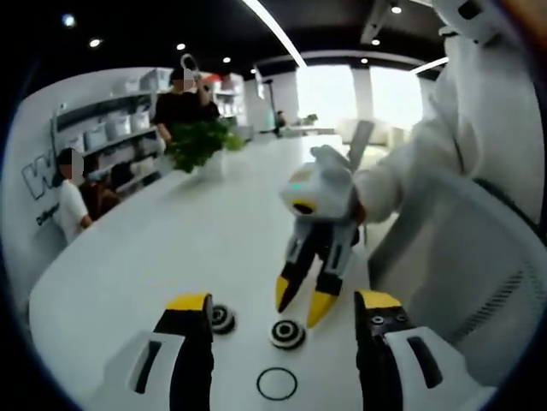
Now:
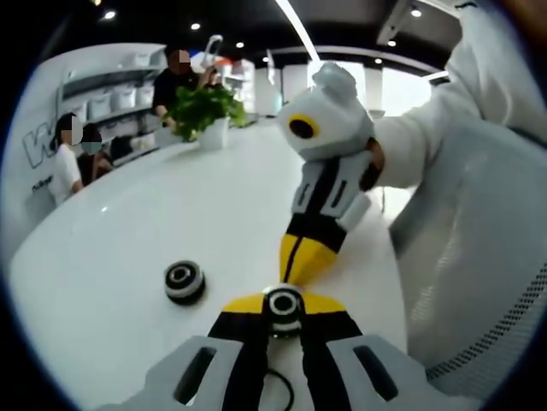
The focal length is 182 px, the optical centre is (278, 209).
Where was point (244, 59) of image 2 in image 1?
[232, 73]
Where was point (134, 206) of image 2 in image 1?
[155, 250]
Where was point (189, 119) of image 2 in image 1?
[188, 154]
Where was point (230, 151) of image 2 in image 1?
[231, 182]
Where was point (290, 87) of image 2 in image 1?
[280, 97]
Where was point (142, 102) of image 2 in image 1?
[137, 128]
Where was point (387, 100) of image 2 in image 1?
[377, 99]
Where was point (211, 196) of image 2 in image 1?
[223, 239]
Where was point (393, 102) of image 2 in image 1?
[383, 100]
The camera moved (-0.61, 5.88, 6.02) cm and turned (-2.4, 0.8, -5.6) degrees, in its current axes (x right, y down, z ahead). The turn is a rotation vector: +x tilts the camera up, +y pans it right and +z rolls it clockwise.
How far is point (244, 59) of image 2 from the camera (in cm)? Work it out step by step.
In image 1: (232, 73)
Lens distortion: too large to triangulate
Depth ≈ 333.3 cm
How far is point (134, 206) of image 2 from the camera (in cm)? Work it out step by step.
In image 1: (155, 250)
Lens distortion: too large to triangulate
Depth ≈ 29.2 cm
